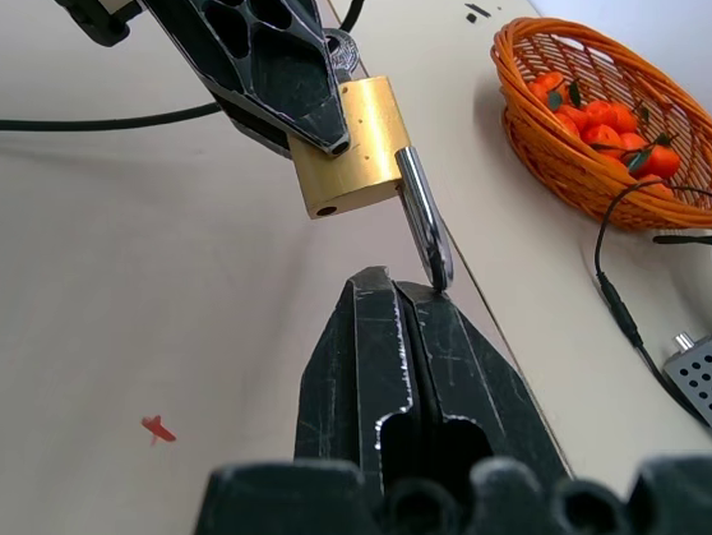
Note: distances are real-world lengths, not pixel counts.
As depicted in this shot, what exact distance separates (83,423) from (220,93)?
0.538ft

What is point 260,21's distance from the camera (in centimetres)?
9.1

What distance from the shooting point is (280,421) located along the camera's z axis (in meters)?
0.237

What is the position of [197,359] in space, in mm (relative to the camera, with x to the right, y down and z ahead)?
(-74, 43, 237)

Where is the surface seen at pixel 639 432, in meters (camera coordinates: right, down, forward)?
(0.190, 0.110, 0.336)

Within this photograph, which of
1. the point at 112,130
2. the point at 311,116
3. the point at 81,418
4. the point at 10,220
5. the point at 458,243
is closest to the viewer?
the point at 311,116

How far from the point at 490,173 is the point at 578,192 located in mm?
78

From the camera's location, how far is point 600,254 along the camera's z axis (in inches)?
17.14

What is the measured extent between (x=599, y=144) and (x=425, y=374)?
0.454 m

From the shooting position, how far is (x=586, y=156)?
384mm

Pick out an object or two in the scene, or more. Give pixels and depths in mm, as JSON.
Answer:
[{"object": "brass padlock", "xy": [347, 146], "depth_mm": 93}]

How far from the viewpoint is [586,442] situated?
1.021 ft

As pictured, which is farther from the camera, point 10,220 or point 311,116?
point 10,220

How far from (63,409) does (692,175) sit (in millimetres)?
575

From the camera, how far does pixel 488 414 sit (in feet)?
0.202

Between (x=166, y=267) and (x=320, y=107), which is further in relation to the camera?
(x=166, y=267)

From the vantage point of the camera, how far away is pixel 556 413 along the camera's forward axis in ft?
1.033

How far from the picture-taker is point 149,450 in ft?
0.677
